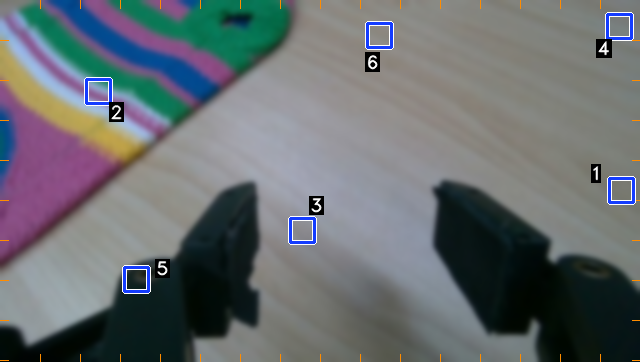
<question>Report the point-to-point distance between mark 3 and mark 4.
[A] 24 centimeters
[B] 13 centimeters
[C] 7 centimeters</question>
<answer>A</answer>
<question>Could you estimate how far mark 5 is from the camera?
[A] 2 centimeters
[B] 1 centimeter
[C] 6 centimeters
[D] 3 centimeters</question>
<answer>C</answer>
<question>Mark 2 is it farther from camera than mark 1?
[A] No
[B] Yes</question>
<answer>B</answer>
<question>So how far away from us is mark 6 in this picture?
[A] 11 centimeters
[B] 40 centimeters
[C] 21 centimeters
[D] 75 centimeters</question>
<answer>C</answer>
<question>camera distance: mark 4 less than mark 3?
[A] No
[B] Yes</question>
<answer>A</answer>
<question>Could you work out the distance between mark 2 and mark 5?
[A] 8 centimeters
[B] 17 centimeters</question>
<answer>B</answer>
